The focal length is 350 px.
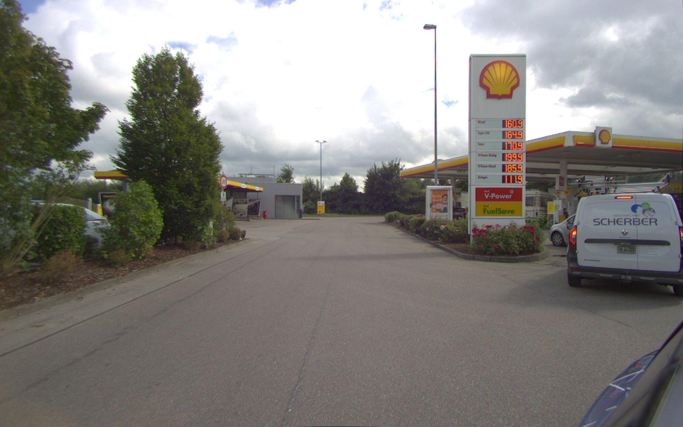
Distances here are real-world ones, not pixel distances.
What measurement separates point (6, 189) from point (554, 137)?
24.5m

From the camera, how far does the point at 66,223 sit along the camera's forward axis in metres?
7.09

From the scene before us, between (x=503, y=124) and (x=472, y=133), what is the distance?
1106mm

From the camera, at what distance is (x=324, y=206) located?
59.5 meters

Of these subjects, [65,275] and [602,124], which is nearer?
[65,275]

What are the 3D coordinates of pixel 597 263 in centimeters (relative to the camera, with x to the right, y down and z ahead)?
(475, 95, 643)

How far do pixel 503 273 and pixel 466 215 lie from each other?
26.6 feet

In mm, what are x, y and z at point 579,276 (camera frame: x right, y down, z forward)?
(4695, 1254, 6842)

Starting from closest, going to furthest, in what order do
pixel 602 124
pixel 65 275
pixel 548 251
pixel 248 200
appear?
1. pixel 65 275
2. pixel 548 251
3. pixel 602 124
4. pixel 248 200

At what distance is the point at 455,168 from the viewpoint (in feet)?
113

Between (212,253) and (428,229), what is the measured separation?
36.2ft

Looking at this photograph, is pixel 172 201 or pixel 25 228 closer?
pixel 25 228

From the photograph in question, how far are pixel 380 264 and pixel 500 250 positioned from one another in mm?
4604

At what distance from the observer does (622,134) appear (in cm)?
2125

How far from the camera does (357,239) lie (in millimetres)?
16858

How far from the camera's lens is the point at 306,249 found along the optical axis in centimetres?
1238

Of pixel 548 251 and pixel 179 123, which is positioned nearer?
pixel 179 123

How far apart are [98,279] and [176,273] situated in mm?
1552

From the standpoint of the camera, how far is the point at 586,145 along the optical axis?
21641 millimetres

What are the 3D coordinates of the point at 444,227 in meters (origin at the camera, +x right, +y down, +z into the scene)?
(4.63, 0.76, 15.16)

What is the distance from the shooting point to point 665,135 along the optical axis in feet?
72.7

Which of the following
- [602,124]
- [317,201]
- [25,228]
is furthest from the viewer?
[317,201]

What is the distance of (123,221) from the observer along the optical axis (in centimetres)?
792
